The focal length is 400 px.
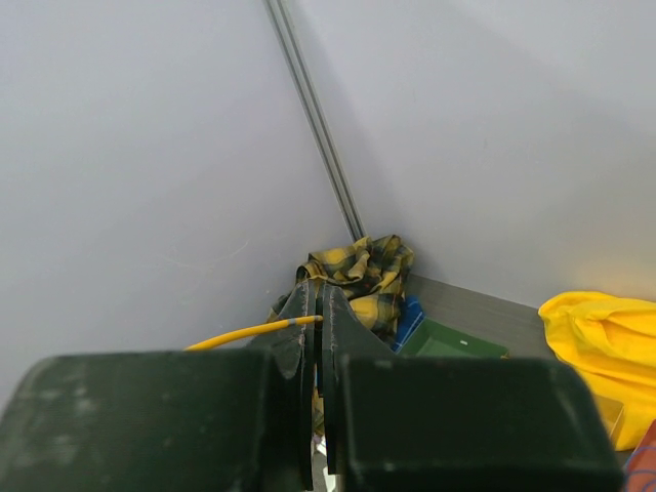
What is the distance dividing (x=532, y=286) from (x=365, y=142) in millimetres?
463

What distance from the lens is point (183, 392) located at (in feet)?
0.11

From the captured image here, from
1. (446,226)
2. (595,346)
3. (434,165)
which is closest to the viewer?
(595,346)

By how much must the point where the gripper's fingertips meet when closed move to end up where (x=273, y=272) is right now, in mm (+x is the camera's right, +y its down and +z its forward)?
(-129, 44, 792)

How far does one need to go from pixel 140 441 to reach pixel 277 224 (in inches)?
35.56

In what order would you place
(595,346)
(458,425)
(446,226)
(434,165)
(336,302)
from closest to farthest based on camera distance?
(458,425), (336,302), (595,346), (434,165), (446,226)

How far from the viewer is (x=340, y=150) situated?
95.6 cm

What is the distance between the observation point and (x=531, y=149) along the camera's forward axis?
2.113 feet

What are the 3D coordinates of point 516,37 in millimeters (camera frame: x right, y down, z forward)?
(265, -295, 564)

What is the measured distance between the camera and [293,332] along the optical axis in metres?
0.10

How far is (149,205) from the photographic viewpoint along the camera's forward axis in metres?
0.72

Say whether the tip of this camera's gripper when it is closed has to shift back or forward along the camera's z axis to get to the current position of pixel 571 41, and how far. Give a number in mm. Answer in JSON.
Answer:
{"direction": "forward", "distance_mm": 374}

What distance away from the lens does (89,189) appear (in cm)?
65.0

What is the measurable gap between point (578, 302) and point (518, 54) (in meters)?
0.43

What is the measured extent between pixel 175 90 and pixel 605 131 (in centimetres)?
69.0

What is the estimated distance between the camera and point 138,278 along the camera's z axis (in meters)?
0.73

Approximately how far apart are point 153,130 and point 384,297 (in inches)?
21.63

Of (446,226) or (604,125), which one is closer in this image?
(604,125)

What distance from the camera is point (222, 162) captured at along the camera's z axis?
0.80 m

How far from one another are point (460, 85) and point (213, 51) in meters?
0.45

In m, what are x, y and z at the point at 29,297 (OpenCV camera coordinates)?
(-0.469, 0.082, 0.620)

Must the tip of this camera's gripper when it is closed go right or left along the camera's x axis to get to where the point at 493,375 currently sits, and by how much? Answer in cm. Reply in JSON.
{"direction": "right", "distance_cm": 1.6}

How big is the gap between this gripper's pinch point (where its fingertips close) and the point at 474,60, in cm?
60.7

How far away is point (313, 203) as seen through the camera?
3.237 ft

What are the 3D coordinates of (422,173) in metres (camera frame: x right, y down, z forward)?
(0.193, -0.149, 0.831)

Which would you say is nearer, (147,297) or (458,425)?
(458,425)

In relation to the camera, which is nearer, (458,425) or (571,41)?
(458,425)
